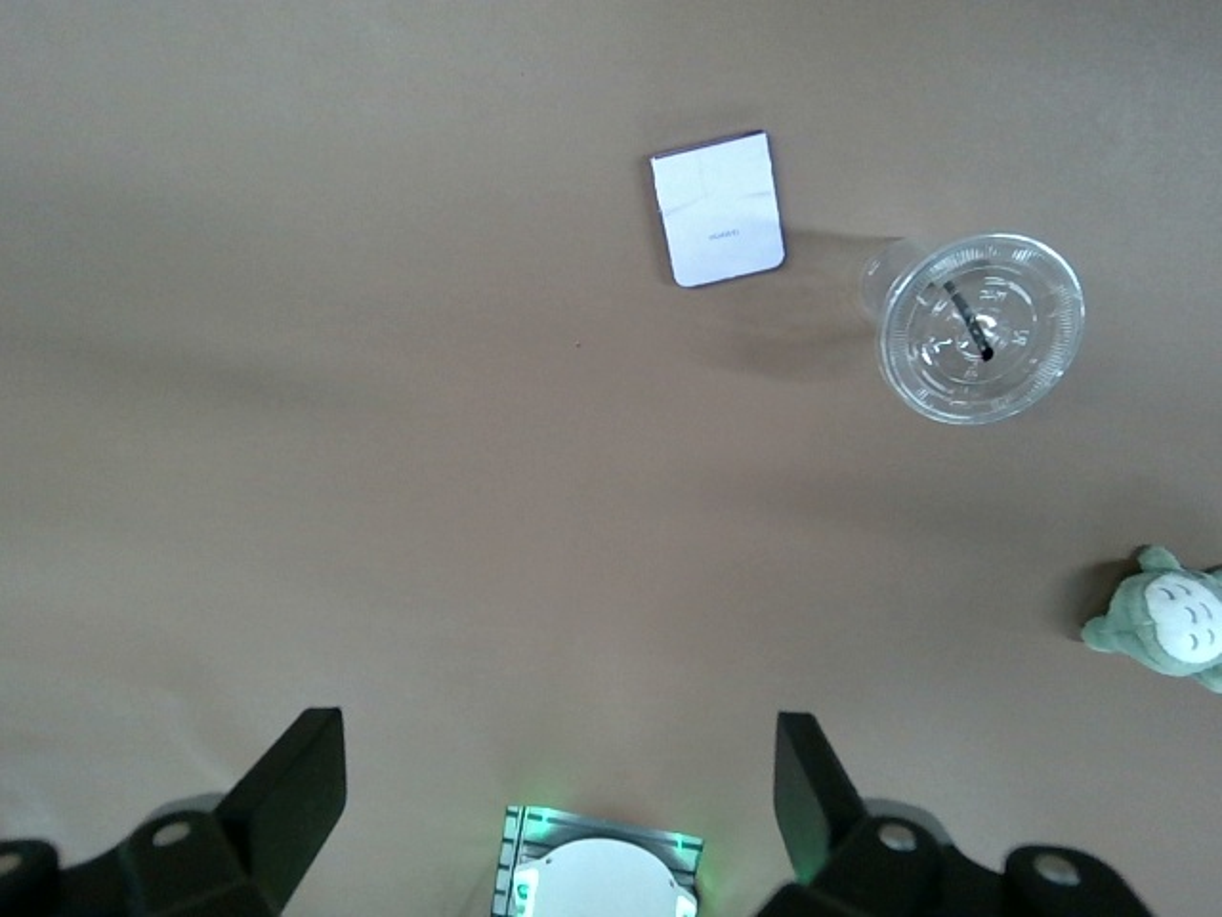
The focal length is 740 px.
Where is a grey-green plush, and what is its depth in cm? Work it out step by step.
Location: (1165, 623)
Edge pixels: (1149, 667), (1184, 568)
Apparent size = √((1184 − 1149)² + (667 − 568)²) = 105 px
True size ≈ 7.7 cm
Depth = focal length × true size ÷ apparent size = 740 × 7.7 ÷ 105 = 54.3 cm
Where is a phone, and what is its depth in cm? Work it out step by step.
Location: (718, 207)
Edge pixels: (707, 146), (736, 277)
Apparent size = √((736 − 707)² + (277 − 146)²) = 134 px
True size ≈ 8.5 cm
Depth = focal length × true size ÷ apparent size = 740 × 8.5 ÷ 134 = 46.9 cm
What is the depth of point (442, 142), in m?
0.49
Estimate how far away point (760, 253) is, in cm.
49.1
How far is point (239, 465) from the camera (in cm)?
59.3
